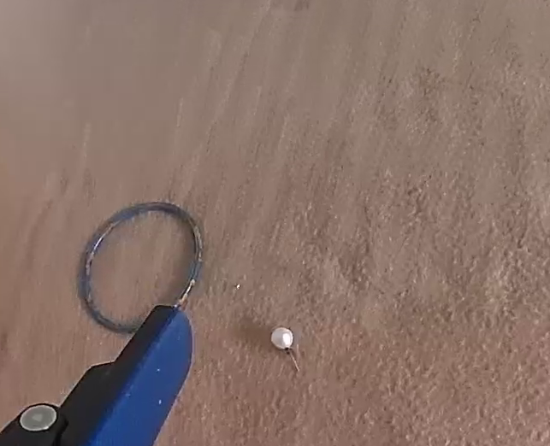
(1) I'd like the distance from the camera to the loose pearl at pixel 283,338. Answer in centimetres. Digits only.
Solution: 21.4
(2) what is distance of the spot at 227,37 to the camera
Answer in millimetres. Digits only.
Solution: 326
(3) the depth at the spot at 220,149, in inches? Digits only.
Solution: 11.0
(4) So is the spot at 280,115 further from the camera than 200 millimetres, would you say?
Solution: yes
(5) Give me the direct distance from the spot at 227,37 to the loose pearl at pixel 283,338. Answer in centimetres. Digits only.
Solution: 20.4
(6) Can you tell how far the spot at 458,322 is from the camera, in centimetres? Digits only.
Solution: 20.0
